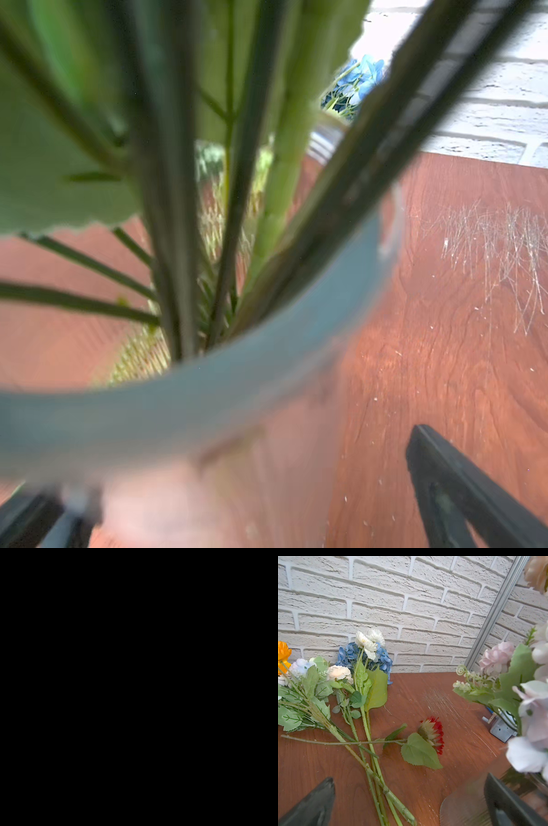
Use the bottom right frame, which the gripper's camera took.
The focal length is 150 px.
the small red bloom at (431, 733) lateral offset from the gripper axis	Right: 5 centimeters.
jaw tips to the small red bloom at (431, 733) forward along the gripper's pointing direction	21 centimeters.
